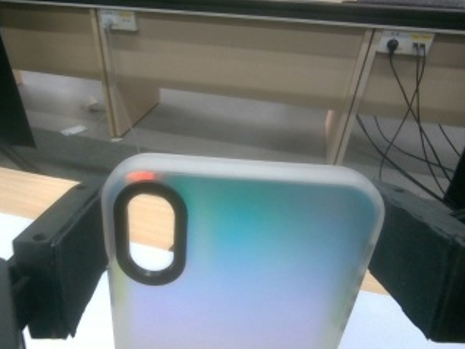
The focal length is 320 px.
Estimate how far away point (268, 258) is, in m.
0.082
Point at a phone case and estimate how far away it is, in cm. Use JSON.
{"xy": [278, 220], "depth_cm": 7.8}
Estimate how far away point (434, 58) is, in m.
1.216
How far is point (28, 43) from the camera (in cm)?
164.0
